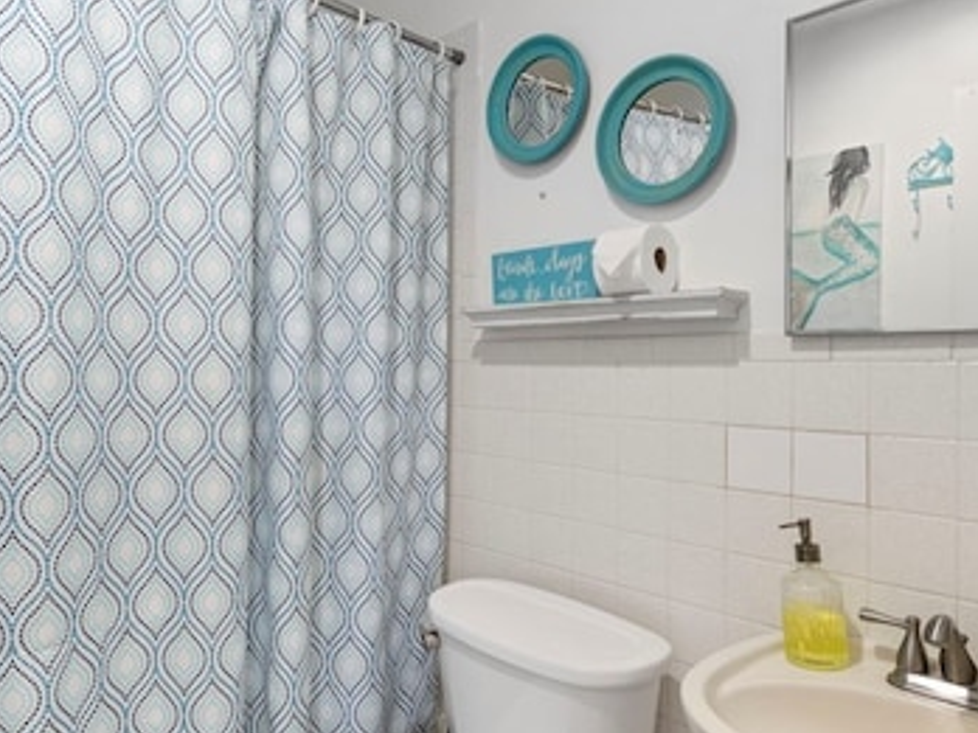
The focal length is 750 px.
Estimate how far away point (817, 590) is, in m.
1.11
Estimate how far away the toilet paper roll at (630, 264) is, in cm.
133.3
